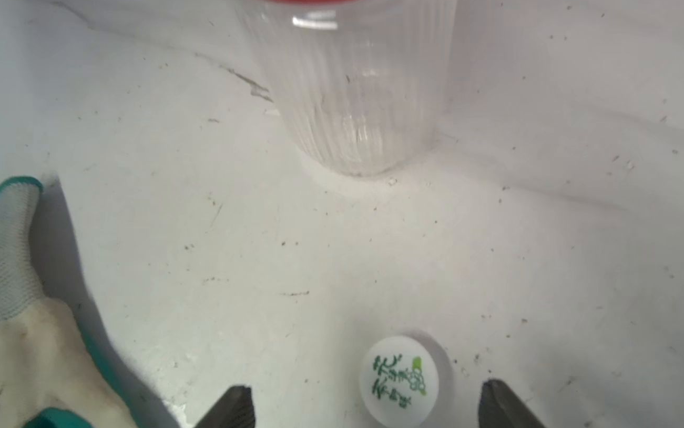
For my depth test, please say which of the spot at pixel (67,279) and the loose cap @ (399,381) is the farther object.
The spot at pixel (67,279).
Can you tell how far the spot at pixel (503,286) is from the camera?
Roughly 0.149 m.
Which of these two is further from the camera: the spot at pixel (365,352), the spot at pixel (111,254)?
The spot at pixel (111,254).
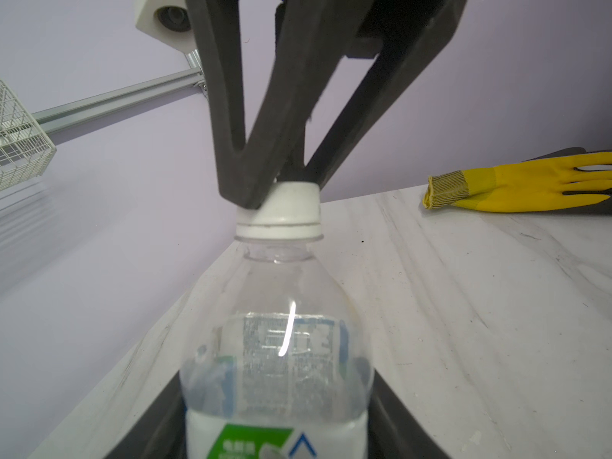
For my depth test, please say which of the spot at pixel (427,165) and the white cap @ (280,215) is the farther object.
The spot at pixel (427,165).
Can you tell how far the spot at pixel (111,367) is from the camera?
Roughly 0.450 m.
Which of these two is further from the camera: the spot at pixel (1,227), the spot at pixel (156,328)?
The spot at pixel (156,328).
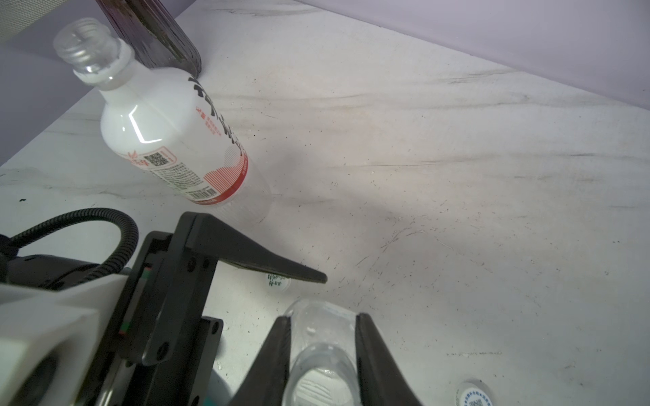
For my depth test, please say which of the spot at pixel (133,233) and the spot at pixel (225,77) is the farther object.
The spot at pixel (225,77).
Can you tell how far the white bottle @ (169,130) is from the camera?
Roughly 0.148 m.
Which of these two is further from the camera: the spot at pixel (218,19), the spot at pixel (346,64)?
The spot at pixel (218,19).
